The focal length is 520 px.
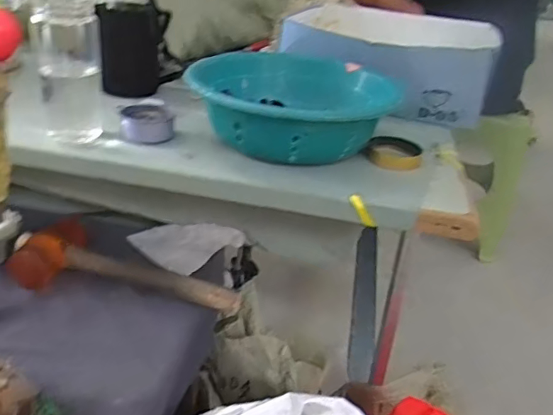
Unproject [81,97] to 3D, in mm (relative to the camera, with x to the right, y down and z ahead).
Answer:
(-233, -131, 614)

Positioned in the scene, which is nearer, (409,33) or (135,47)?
(135,47)

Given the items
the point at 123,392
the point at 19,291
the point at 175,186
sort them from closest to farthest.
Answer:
the point at 123,392, the point at 175,186, the point at 19,291

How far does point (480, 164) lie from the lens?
177.8 cm

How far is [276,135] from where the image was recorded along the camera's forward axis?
578 millimetres

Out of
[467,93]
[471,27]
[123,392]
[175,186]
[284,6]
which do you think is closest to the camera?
[123,392]

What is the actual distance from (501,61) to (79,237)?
1202mm

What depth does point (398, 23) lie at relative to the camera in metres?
1.01

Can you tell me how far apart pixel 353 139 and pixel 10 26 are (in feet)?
1.24

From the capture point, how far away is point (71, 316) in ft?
2.08

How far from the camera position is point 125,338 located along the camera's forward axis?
609 millimetres

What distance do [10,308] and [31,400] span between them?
17.6 centimetres

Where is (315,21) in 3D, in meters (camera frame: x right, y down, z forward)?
(0.077, -0.364, 1.014)

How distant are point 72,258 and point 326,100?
1.368ft

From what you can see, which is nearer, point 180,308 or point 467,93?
point 180,308

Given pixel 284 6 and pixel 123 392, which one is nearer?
pixel 123 392

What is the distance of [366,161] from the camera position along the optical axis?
0.65m

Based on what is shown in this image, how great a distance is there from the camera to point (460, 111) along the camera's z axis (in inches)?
31.15

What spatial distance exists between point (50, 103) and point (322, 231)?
39.8cm

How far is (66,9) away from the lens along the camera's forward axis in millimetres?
580

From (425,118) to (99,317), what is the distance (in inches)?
21.59

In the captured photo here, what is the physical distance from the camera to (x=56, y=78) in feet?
1.93

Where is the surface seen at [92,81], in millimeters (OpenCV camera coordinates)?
(-220, -151, 614)
